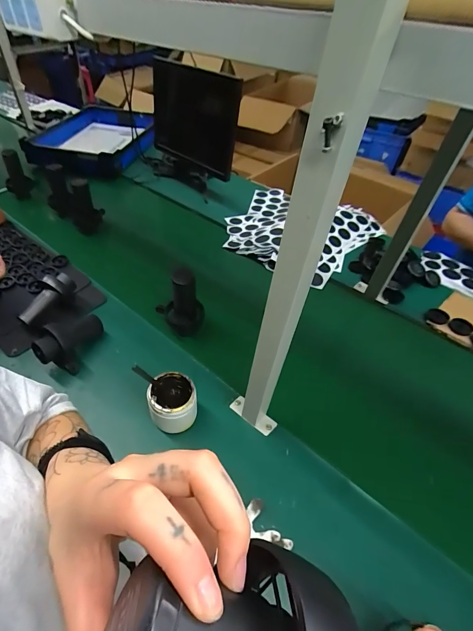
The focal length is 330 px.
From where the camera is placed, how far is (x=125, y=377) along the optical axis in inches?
29.41

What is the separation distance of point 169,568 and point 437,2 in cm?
37.0

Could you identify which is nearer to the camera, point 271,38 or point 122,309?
point 271,38

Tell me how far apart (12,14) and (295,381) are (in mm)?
848

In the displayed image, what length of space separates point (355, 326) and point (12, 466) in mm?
852

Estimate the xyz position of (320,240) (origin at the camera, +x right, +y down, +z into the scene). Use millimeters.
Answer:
(86, -75, 391)

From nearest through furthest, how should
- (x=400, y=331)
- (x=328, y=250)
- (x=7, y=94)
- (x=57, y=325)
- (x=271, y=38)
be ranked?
(x=271, y=38), (x=57, y=325), (x=400, y=331), (x=328, y=250), (x=7, y=94)

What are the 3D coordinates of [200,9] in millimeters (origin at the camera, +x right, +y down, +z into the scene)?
(-41, -282, 353)

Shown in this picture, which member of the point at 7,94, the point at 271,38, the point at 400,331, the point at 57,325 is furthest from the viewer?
the point at 7,94

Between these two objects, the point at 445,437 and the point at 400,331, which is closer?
the point at 445,437

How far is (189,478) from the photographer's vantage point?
0.428 feet

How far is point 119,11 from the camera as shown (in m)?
0.41

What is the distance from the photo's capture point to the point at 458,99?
28.0cm

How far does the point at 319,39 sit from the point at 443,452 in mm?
807

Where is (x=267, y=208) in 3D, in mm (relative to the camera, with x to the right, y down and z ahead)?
(91, -362, 1274)

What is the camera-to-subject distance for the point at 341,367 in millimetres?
870

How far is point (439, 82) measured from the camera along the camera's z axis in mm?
287

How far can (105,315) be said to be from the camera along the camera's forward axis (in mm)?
839

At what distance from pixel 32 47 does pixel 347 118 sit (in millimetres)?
2722

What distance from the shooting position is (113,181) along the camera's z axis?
1336 millimetres

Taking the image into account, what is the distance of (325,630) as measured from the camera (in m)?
0.11

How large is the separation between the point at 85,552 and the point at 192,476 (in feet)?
0.22

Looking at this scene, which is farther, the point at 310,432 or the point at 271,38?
the point at 310,432
